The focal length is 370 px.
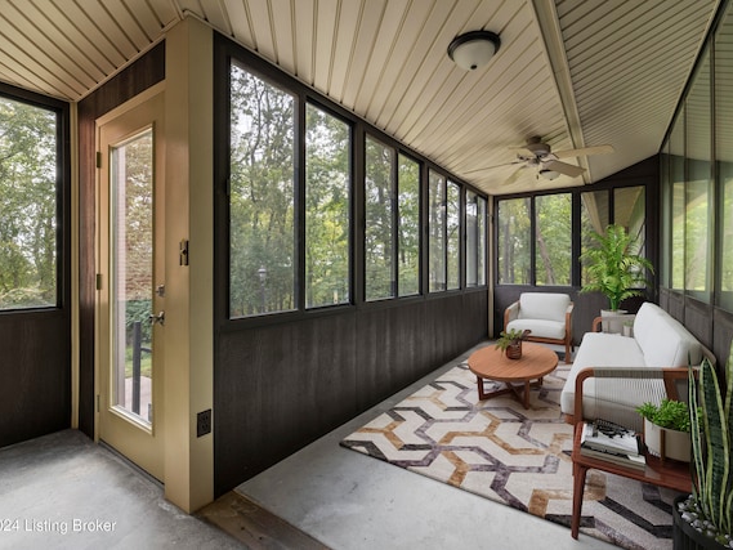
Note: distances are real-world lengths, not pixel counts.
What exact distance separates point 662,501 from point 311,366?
217 centimetres

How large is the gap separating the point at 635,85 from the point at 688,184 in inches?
36.9

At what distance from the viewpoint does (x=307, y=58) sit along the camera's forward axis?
7.33 ft

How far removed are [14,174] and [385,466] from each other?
10.5 ft

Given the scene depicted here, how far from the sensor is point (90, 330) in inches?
109

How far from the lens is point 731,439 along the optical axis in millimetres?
1128

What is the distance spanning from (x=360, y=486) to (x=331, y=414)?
2.55ft

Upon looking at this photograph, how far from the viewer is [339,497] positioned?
2.01 metres

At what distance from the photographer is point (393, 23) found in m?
1.91

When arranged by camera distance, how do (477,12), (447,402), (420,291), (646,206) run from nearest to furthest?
(477,12)
(447,402)
(420,291)
(646,206)

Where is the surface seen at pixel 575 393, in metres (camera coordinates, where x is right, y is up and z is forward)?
(1.26, -0.71, 2.16)

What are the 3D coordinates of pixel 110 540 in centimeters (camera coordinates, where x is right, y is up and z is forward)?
(-116, -121, 175)

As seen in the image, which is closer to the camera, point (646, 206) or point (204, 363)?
point (204, 363)

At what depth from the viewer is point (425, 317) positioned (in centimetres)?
420

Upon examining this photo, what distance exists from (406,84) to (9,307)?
3166 millimetres

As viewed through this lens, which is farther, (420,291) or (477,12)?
(420,291)

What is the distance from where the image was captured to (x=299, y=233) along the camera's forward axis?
101 inches

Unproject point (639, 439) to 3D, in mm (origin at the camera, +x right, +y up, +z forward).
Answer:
(1327, -800, 1723)

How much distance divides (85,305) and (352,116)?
247 cm

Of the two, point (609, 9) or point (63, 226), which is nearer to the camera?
point (609, 9)

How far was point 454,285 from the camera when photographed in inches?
202

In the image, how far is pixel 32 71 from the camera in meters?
2.40

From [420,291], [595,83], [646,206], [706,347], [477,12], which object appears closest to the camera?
[477,12]
